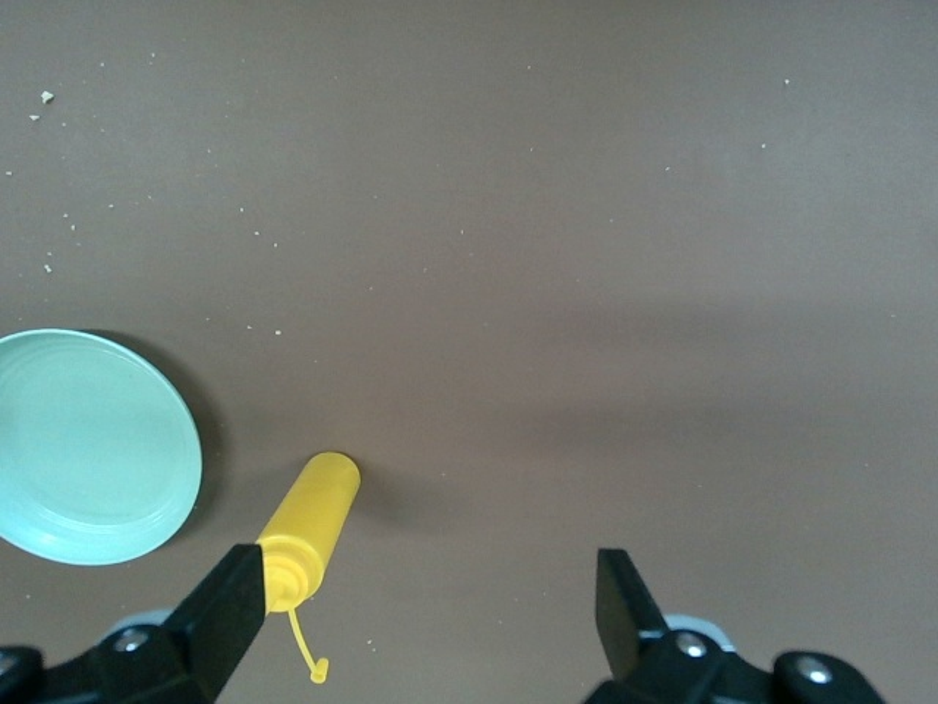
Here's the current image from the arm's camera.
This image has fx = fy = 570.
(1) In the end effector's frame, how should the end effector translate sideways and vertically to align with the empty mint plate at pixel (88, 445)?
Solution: 0.301 m left, 0.048 m down
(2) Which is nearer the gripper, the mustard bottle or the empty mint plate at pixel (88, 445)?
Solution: mustard bottle
